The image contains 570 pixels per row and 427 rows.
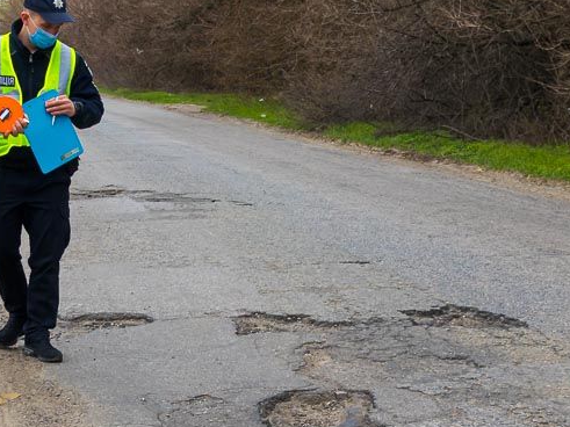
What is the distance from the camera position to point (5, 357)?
599cm

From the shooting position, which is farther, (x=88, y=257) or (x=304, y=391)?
(x=88, y=257)

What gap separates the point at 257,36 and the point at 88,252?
81.3ft

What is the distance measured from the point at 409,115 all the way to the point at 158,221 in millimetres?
12020

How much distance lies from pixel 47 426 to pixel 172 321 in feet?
5.93

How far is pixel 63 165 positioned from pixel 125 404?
128 centimetres

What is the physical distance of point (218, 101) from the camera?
118 feet

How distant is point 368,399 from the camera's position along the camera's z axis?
517 cm

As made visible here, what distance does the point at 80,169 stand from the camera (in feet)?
47.9

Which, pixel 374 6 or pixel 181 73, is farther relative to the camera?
pixel 181 73

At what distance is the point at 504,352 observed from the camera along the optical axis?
594 cm

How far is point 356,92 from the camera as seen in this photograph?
23.3m

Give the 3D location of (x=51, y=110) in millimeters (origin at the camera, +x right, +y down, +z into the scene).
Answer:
(-1102, -485, 5636)

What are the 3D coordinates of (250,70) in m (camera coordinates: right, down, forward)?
(-1.00, -4.12, 34.37)

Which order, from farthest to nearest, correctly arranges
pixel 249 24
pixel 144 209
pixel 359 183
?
1. pixel 249 24
2. pixel 359 183
3. pixel 144 209

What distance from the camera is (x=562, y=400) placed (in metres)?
5.11

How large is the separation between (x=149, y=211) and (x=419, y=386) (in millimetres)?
6174

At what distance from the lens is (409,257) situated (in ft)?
28.4

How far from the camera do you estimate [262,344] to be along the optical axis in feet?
20.2

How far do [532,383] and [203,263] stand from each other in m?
3.49

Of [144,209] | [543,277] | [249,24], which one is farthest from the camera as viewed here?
[249,24]

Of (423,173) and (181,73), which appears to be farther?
(181,73)

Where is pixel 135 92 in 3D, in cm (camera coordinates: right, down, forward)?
(-613, -496, 4892)
